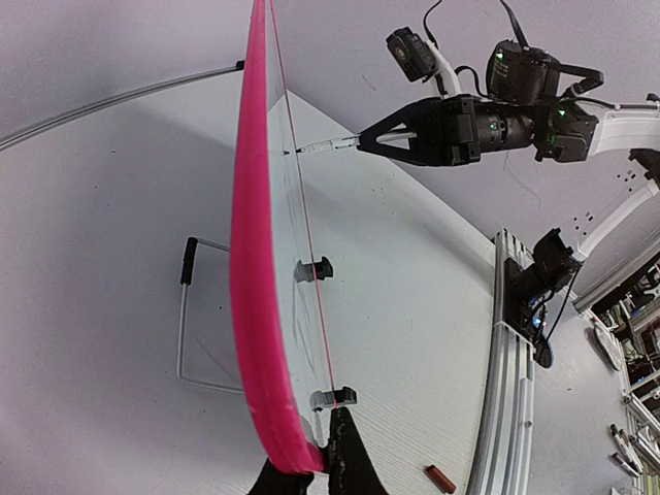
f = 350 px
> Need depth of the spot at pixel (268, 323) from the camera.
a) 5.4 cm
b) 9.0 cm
a
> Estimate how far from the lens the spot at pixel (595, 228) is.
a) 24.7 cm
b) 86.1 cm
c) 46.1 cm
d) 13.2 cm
c
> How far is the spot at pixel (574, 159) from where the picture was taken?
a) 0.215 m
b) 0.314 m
b
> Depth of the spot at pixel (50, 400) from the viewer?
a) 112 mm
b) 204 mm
b
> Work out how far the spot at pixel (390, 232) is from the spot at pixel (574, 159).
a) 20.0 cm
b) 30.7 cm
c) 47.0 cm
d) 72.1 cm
b
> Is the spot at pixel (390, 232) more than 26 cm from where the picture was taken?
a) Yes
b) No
a
